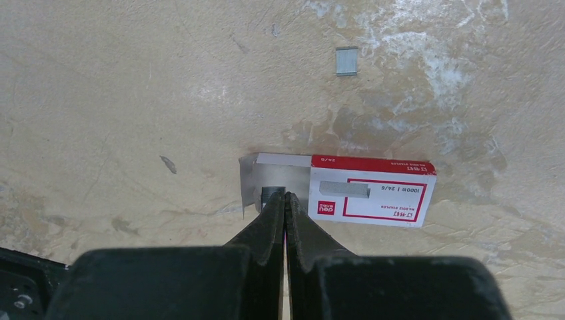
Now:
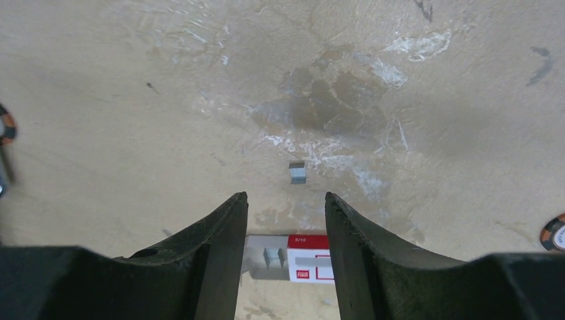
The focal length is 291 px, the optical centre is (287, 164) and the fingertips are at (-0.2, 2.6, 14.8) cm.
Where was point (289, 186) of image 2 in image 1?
[333, 85]
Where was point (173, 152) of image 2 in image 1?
[178, 33]
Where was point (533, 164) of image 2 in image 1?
out of view
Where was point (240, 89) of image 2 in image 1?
out of view
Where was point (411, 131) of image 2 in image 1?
out of view
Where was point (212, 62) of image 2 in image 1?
out of view
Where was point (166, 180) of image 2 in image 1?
[168, 79]
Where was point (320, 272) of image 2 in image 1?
[349, 205]
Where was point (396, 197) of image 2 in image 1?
[477, 100]
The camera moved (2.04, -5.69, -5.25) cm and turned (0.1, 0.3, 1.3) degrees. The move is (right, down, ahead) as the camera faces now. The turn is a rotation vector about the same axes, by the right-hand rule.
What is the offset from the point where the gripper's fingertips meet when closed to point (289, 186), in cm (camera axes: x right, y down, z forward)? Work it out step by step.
Same point in image 1: (333, 85)
Lens distortion: small
Corrected for the turn = (333, 85) rotated by (-0.1, -0.3, -1.3) degrees = (330, 85)
Disparity in y = 85 - 186 = -101 px
Pixels from centre = 85 - 164 = -79 px
Depth = (focal length · move down - pixels from centre · move ahead) / disparity = (291 · (-5.69) - (-79) · (-5.25)) / (-101) = (-1655.79 - 414.75) / (-101) = -2070.54 / (-101) = 20.5 cm
Right of the camera = (x - centre x) · depth / focal length = (289 - 287) · 20.5 / 291 = 0.1 cm
Down from the camera = (y - centre y) · depth / focal length = (186 - 164) · 20.5 / 291 = 1.5 cm
From the fingertips = (right, down, depth) - fingertips = (0.1, 1.5, 20.5) - (-0.2, 2.6, 14.8) = (0.3, -1.1, 5.7) cm
Is that point where the fingertips would close? no
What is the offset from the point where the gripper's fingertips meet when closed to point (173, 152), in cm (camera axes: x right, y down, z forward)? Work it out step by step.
Same point in image 1: (178, 33)
Lens distortion: small
Corrected for the turn = (178, 33) rotated by (-0.1, -0.3, -1.3) degrees = (173, 36)
Disparity in y = 36 - 152 = -116 px
Pixels from centre = 36 - 164 = -128 px
Depth = (focal length · move down - pixels from centre · move ahead) / disparity = (291 · (-5.69) - (-128) · (-5.25)) / (-116) = (-1655.79 - 672) / (-116) = -2327.79 / (-116) = 20.1 cm
Right of the camera = (x - centre x) · depth / focal length = (173 - 287) · 20.1 / 291 = -7.9 cm
Down from the camera = (y - centre y) · depth / focal length = (152 - 164) · 20.1 / 291 = -0.8 cm
From the fingertips = (right, down, depth) - fingertips = (-7.9, -0.8, 20.1) - (-0.2, 2.6, 14.8) = (-7.7, -3.4, 5.3) cm
Is that point where the fingertips would close? no
